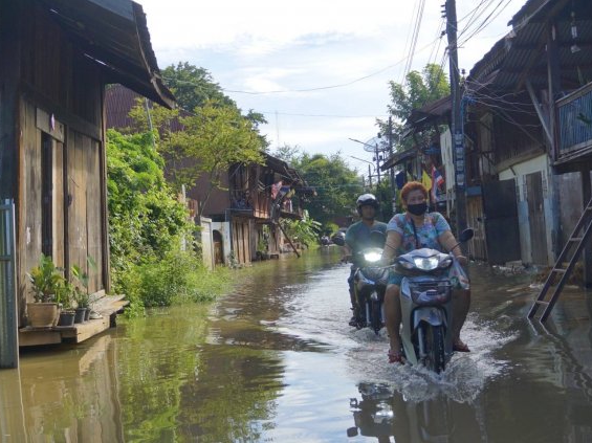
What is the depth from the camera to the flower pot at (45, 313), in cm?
842.2
